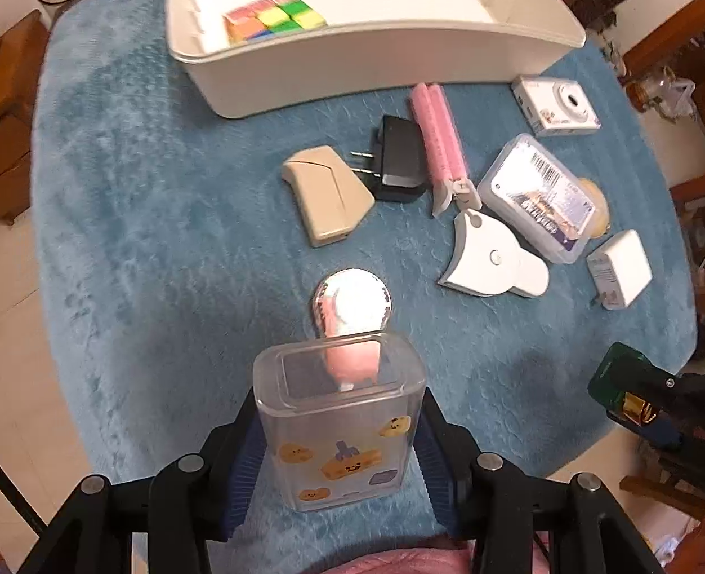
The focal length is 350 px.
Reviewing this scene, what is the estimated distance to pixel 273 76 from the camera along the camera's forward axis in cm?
18.5

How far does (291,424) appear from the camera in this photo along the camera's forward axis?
0.091 m

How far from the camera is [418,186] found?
21.6 centimetres

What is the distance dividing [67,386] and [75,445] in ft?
1.570

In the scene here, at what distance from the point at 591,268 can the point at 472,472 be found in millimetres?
263

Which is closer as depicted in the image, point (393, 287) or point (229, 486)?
point (229, 486)

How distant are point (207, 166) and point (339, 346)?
0.589 feet

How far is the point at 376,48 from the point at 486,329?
0.668 ft

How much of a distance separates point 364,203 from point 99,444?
26.0 cm

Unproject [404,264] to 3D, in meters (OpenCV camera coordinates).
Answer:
(0.035, -0.015, 0.231)

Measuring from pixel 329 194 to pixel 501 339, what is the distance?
15.8 cm

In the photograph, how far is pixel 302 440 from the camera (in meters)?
0.094

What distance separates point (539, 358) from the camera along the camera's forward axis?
23.9cm

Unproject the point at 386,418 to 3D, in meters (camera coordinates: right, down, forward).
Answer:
(0.011, 0.039, 0.099)

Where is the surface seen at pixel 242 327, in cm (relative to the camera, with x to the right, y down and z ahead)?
(-7.0, 2.6, 21.3)

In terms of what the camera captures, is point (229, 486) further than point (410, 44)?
No

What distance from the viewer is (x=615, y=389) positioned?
13.7 cm

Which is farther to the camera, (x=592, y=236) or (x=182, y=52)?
(x=592, y=236)

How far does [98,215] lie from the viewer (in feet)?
0.669

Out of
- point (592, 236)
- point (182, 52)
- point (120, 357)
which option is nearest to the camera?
point (182, 52)

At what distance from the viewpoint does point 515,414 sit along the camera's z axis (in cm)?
23.2

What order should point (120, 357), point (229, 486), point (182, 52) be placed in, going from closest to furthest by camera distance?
point (229, 486) < point (182, 52) < point (120, 357)

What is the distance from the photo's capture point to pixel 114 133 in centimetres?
21.0
